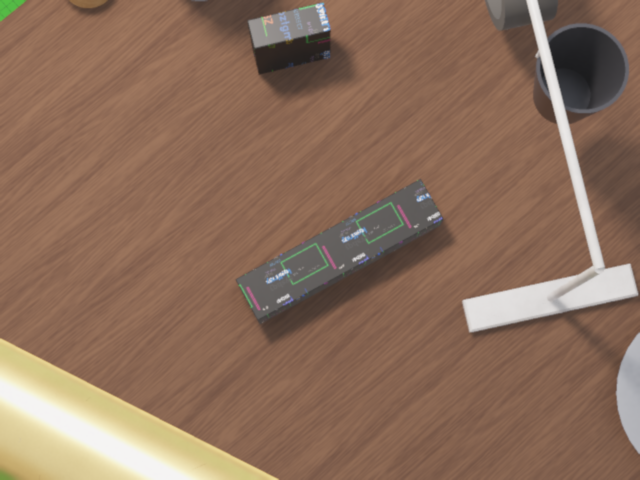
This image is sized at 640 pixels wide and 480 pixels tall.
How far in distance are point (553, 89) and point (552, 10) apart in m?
0.163

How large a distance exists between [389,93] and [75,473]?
0.749 m

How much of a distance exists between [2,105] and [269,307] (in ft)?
1.076

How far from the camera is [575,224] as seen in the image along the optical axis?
1234mm

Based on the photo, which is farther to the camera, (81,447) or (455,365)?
(455,365)

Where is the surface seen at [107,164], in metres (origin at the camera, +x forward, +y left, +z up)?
(1.243, 0.202, 0.072)

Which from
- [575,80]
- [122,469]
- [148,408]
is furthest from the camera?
[148,408]

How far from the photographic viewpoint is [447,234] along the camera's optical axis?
1233 millimetres

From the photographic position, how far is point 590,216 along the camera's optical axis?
3.292 feet

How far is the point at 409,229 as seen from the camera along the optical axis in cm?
119.2

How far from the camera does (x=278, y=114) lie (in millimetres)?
1251

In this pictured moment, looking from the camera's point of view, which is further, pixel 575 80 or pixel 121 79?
pixel 121 79

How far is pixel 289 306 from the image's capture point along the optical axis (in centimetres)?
120.9

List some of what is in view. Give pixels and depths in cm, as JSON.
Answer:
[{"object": "cup", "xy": [582, 72], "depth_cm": 113.1}]

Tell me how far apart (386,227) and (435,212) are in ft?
0.154

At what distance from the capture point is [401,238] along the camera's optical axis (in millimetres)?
1191

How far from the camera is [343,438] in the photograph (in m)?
1.205

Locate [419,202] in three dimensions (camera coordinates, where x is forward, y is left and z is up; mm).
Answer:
(1196, -91, 34)
